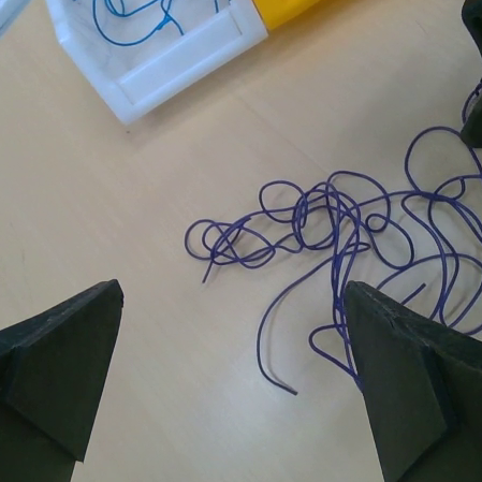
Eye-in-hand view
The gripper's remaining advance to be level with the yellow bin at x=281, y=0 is 20.6 centimeters.
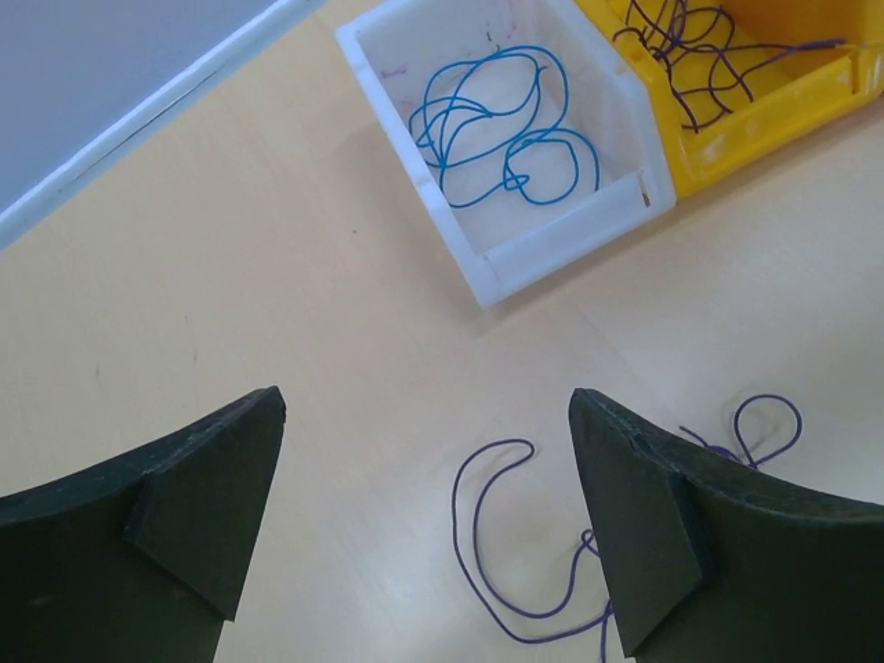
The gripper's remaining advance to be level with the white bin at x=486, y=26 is 29.2 centimeters.
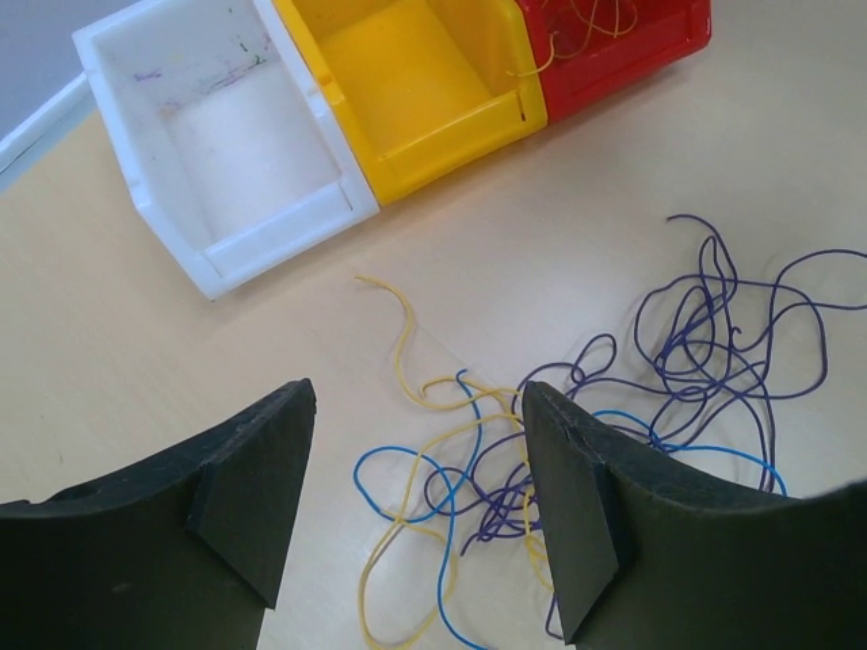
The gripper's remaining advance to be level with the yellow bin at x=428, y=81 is 29.7 centimeters.
